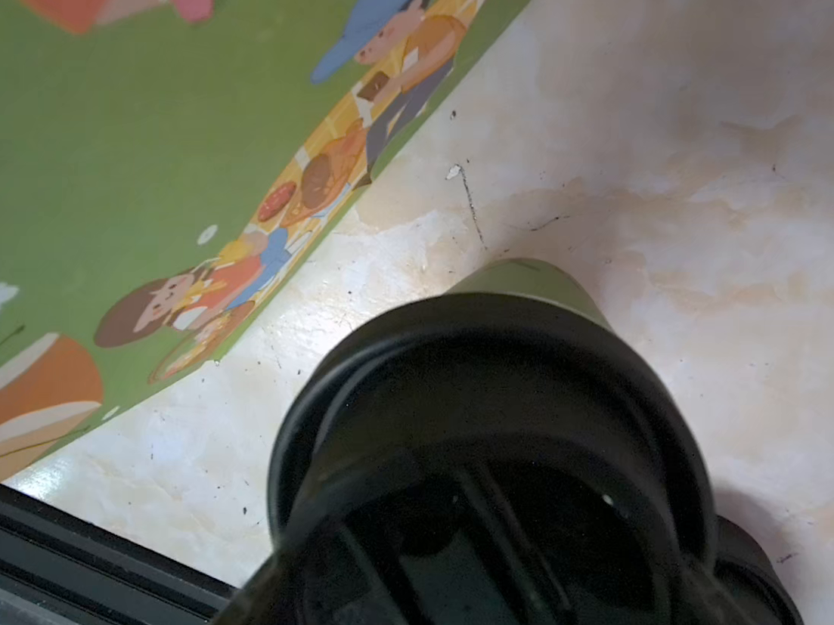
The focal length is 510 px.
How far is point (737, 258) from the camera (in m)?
0.200
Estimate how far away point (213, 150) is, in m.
0.108
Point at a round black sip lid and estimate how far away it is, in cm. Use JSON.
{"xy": [490, 486], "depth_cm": 7.7}
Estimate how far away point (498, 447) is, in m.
0.074
